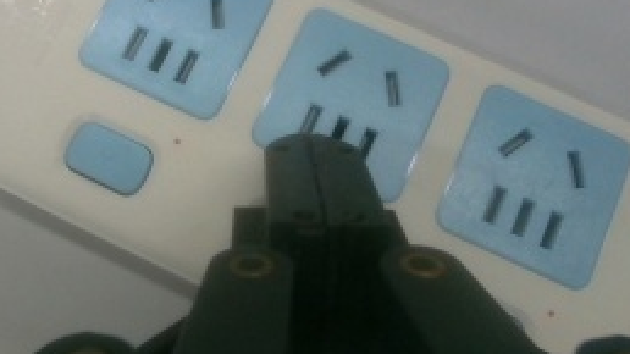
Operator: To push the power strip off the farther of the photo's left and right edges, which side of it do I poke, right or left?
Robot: left
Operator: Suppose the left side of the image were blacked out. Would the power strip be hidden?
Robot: yes
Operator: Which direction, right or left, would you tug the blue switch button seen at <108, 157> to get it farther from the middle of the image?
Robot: left
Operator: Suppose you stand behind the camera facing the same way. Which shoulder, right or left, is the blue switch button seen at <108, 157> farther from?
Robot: right
